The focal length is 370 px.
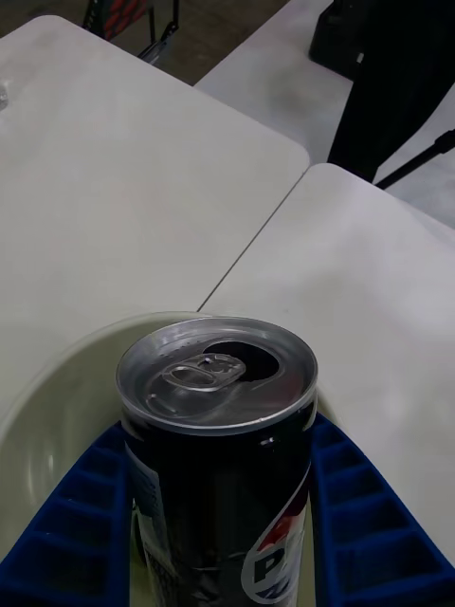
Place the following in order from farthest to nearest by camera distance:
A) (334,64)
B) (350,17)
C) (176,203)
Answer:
(334,64) > (350,17) > (176,203)

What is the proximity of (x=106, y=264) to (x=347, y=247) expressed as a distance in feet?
1.136

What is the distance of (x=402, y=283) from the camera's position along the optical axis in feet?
1.745

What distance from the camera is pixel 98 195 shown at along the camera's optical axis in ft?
1.811

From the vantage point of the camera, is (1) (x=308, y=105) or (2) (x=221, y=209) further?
(1) (x=308, y=105)

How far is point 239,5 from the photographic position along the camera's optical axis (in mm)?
2147

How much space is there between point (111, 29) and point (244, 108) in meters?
1.122

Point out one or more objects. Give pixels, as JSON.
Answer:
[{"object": "can", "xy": [218, 380]}]

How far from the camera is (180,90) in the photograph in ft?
2.155

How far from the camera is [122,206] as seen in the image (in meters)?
0.547

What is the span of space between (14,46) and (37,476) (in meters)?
0.772

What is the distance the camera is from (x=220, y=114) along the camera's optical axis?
0.639 meters

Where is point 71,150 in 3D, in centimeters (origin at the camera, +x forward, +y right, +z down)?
(58.4, -24.4, -24.5)

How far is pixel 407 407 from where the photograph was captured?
0.459m

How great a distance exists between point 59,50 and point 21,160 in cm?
26.9

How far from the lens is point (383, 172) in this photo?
1.701m

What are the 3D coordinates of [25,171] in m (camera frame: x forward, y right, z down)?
(0.562, -0.306, -0.204)

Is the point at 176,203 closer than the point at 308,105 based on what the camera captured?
Yes
